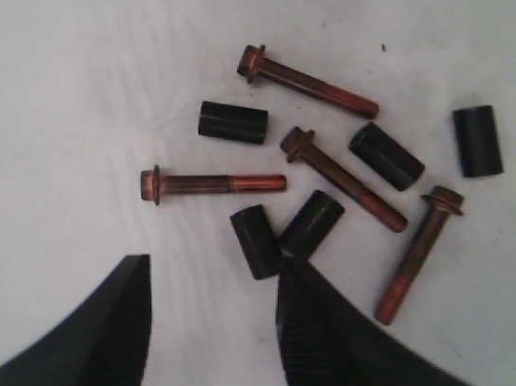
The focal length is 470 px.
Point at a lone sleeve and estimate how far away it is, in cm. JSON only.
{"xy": [478, 141], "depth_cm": 24.0}
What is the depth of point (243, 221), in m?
0.230
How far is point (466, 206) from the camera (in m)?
0.256
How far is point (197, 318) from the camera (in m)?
0.245
